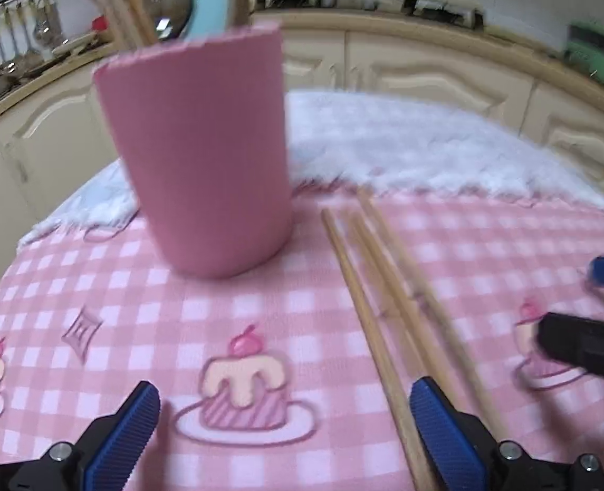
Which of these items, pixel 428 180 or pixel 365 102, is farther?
pixel 365 102

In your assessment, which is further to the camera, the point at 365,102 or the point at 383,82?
the point at 383,82

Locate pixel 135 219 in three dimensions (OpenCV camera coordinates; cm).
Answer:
(-11.0, -2.0, 19.6)

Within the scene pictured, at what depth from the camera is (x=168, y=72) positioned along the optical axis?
3.48 inches

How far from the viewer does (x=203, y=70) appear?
9.2 cm

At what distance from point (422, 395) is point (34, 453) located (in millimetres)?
168

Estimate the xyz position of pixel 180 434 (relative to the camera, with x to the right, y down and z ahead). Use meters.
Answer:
(-0.046, 0.071, 0.101)

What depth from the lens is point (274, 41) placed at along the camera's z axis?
0.107 m

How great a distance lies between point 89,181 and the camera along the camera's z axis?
0.793 feet

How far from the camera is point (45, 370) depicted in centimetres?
11.6

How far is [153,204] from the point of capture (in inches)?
5.06

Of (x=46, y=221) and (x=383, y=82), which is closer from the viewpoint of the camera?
(x=46, y=221)

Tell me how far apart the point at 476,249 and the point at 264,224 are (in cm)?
12.0

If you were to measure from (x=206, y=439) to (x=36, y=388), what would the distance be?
97 mm

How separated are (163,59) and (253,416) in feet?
0.424

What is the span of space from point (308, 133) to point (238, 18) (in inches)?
5.52

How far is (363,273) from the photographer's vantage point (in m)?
0.156

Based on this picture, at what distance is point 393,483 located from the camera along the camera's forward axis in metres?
0.088

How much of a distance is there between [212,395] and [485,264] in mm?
155

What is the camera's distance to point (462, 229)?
0.182 m

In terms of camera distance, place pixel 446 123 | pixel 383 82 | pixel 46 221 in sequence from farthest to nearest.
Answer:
1. pixel 383 82
2. pixel 446 123
3. pixel 46 221

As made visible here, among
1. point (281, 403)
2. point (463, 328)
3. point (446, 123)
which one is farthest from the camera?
point (446, 123)

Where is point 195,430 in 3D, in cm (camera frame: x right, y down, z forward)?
(-4.0, 6.9, 10.3)
